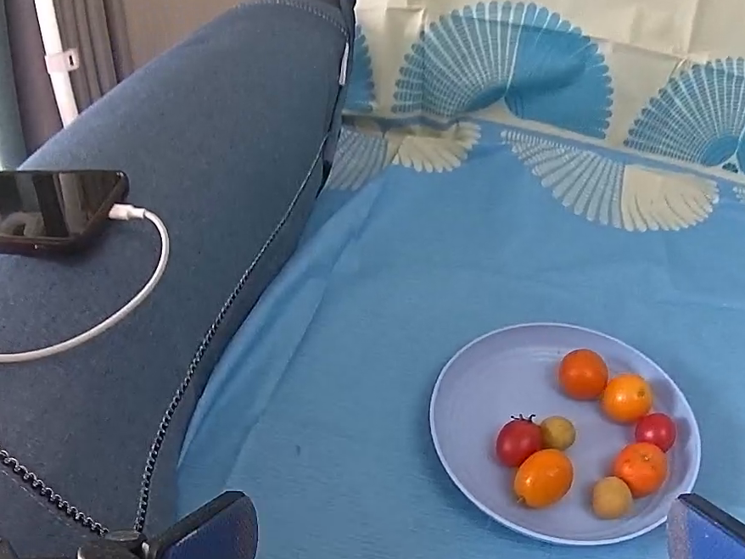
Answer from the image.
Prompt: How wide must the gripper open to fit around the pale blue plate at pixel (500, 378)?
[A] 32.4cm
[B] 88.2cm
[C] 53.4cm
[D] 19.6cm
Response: D

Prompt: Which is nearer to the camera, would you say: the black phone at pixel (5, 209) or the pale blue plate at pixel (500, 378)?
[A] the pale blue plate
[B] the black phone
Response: B

